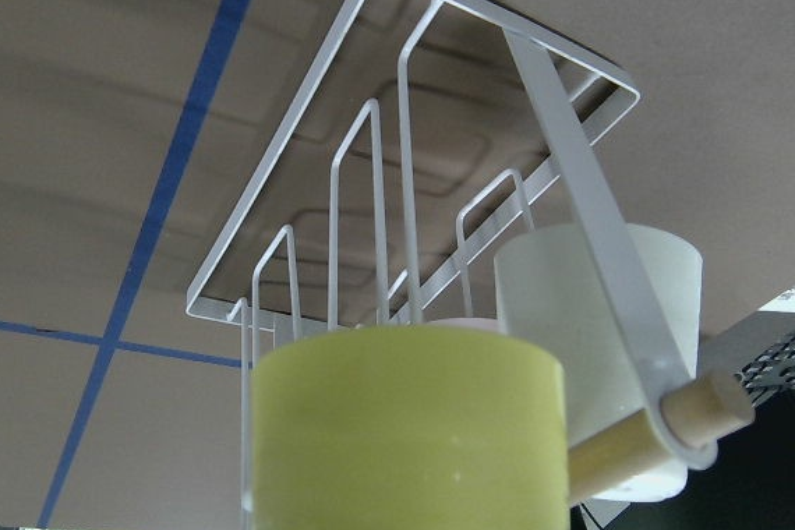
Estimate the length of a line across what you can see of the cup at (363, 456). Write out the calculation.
Physical size: about 5.7 cm
Edge pixels: (254, 456), (565, 456)
Apparent size = 565 - 254 = 311 px
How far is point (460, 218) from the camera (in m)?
0.33
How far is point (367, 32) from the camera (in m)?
0.25
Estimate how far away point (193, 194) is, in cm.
31.5
